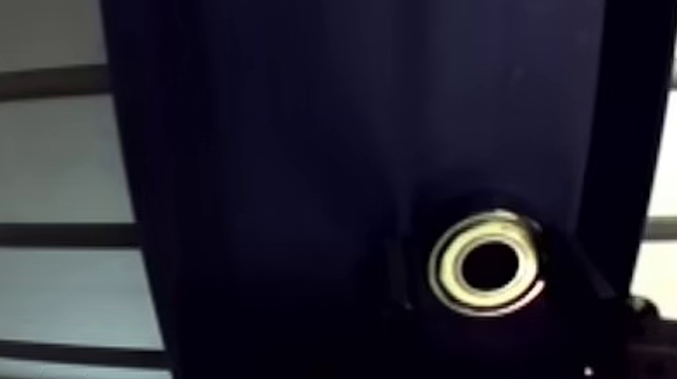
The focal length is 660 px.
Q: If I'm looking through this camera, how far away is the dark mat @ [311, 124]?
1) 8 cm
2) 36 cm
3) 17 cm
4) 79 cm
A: 3
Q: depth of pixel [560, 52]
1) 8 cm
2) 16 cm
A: 2
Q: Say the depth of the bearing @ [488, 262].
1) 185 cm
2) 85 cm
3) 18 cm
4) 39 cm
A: 3
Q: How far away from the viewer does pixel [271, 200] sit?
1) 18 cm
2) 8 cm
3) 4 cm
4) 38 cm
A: 1
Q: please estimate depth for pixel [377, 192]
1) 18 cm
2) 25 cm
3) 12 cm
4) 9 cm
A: 1
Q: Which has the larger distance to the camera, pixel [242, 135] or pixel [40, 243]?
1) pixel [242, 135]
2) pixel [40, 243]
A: 2
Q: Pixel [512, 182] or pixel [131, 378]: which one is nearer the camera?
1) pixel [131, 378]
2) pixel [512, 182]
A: 2
